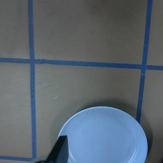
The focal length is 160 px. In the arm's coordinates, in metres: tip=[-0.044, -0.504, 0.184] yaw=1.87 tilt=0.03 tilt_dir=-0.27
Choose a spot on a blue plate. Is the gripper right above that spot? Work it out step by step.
Blue plate: pixel (102, 136)
Spot straight below the gripper: (110, 96)
Offset right in the picture ≈ -0.019 m
Offset up in the picture ≈ -0.095 m
Picture right, in the arm's axes = (cos(yaw), sin(yaw)) = (cos(1.87), sin(1.87)) = (-0.295, 0.956)
Picture up, in the arm's axes = (-sin(yaw), cos(yaw)) = (-0.956, -0.295)
Move = offset right × picture right + offset up × picture up = -0.019 × (-0.295, 0.956) + (-0.095) × (-0.956, -0.295) = (0.096, 0.010) m
Target = tip + move = (-0.044, -0.504) + (0.096, 0.010) = (0.052, -0.494) m
Distance to move = √(0.096² + 0.010²) = 0.097 m
Lined up (within 0.02 m)? 0.097 ≥ 0.02, so no
